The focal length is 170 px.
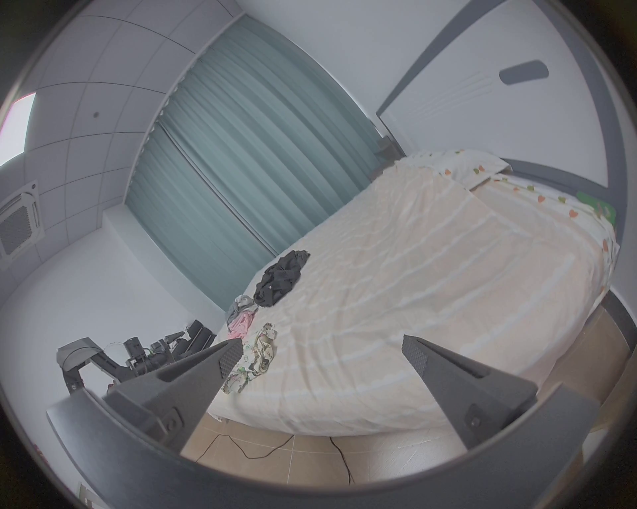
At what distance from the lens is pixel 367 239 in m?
0.687

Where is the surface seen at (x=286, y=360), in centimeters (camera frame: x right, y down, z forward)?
(-9.6, 31.6, 46.1)

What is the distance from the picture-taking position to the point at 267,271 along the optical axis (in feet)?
3.700

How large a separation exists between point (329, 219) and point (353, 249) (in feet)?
2.645

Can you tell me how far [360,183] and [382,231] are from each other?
4.083ft

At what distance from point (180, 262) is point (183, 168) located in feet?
4.817

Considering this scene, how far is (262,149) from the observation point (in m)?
1.541

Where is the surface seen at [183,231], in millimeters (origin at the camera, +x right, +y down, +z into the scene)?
(-1914, -336, 2039)

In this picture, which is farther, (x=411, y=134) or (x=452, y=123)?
(x=411, y=134)

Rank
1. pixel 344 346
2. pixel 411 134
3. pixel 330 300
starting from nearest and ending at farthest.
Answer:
pixel 344 346
pixel 330 300
pixel 411 134

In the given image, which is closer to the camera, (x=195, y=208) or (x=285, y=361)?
(x=285, y=361)

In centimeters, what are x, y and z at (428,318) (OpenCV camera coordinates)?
(20.7, 12.0, 27.8)

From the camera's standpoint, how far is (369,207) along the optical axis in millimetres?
925

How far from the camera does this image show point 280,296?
0.864 meters

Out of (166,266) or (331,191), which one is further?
(166,266)

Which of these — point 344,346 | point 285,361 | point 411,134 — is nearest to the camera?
point 344,346

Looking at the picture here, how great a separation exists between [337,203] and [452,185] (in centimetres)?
139.6

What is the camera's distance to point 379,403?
0.234m

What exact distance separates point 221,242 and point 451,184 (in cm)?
235.4

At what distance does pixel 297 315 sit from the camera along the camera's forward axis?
2.029 ft

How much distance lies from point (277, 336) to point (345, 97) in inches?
78.27

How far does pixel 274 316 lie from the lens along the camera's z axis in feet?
2.502

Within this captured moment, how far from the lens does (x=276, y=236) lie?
1.966 m
